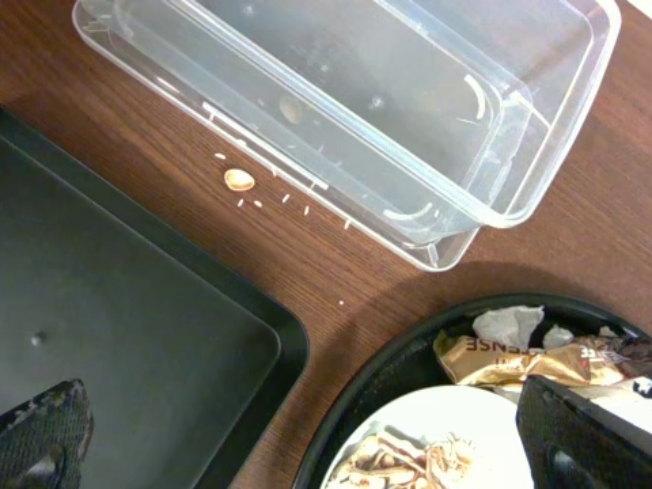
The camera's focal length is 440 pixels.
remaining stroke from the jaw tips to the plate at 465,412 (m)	0.137
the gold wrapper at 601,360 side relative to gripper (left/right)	right
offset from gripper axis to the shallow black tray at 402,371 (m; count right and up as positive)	(0.064, -0.137)
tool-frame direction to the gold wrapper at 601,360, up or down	down
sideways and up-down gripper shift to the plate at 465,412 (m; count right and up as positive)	(0.102, -0.150)
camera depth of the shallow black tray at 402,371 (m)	0.300
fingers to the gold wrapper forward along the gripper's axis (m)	0.152
